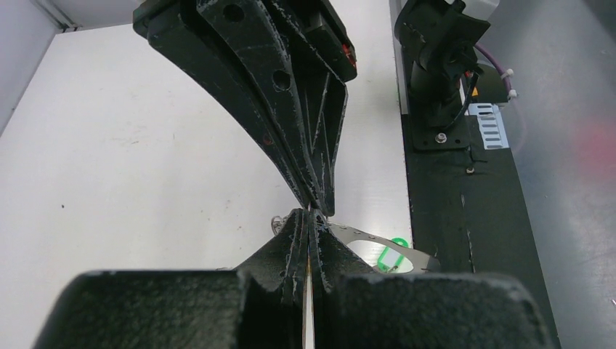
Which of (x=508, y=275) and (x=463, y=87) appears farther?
(x=463, y=87)

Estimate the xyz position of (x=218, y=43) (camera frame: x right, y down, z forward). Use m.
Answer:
(-0.041, -0.057, 0.135)

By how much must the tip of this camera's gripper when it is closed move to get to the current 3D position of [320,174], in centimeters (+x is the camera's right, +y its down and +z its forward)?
(0.6, -1.9, 2.8)

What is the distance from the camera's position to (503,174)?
14.94 inches

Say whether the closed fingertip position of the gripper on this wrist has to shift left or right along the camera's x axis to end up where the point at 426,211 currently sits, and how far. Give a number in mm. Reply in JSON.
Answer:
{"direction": "right", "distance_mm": 138}

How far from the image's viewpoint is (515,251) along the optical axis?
342 millimetres

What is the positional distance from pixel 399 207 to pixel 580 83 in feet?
0.987

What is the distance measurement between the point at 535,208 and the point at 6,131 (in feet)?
2.755

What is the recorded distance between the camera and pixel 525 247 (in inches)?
13.45

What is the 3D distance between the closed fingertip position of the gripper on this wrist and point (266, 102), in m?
0.057

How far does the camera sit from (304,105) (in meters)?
0.171

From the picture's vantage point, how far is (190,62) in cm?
13.9

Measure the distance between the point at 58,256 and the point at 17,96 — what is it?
0.364 metres

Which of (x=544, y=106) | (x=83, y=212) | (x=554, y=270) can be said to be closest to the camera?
(x=554, y=270)

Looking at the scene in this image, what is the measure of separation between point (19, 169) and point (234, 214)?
0.400m

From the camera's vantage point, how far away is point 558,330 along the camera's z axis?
1.004 feet

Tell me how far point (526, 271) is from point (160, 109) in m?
0.556

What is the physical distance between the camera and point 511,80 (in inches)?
17.16

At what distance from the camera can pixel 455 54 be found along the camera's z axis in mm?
334

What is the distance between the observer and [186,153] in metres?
0.471

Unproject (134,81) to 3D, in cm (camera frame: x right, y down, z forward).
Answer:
(-31.7, -16.9, 55.8)

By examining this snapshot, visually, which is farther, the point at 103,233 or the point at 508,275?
the point at 103,233

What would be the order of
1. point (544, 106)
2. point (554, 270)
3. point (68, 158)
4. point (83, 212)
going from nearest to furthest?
point (554, 270) < point (544, 106) < point (83, 212) < point (68, 158)

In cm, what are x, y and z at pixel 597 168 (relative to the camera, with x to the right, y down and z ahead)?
(33.5, -1.0, 36.5)

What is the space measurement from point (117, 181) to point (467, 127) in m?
0.505

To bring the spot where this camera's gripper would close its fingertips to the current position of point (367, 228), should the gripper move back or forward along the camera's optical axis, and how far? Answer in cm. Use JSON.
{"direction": "forward", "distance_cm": 23.0}

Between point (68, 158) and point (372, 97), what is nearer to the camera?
point (372, 97)
